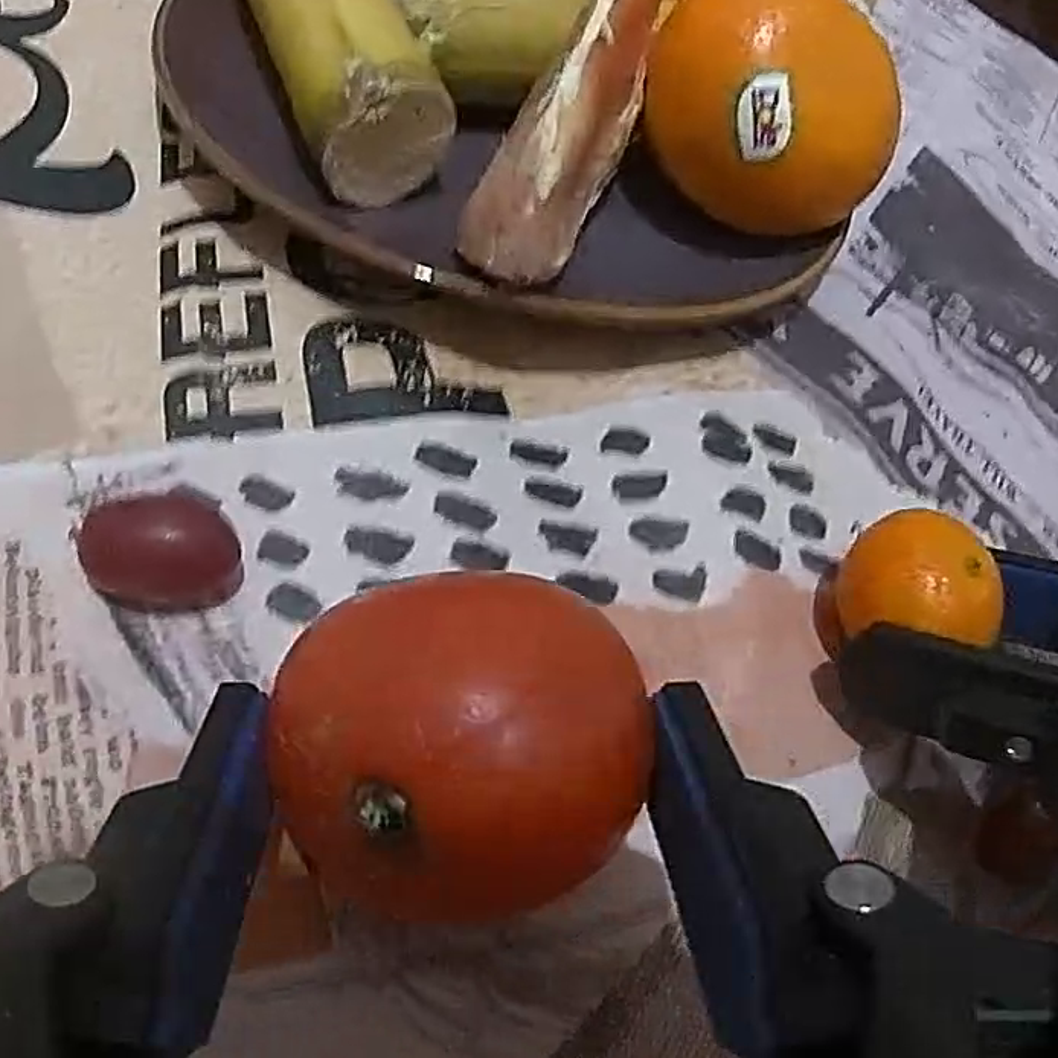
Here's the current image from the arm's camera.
Measured in real life, the narrower of the small dark red fruit at pixel <154, 554> and the red tomato at pixel <459, 726> is the small dark red fruit.
The small dark red fruit at pixel <154, 554> lies, in relation to the red tomato at pixel <459, 726>, on the left side of it in the image.
With the red tomato at pixel <459, 726> as reference, camera depth of the dark plate at pixel <654, 258>: farther.
compared to the red tomato at pixel <459, 726>, the dark plate at pixel <654, 258> is more to the right in this shot.
Pushing the small dark red fruit at pixel <154, 554> to the dark plate at pixel <654, 258> moves it, in depth from the camera, farther
Vertical direction of the red tomato at pixel <459, 726> from the small dark red fruit at pixel <154, 554> in the frame: down
Toward the dark plate at pixel <654, 258>, the small dark red fruit at pixel <154, 554> must move in the image in this vertical direction: up.
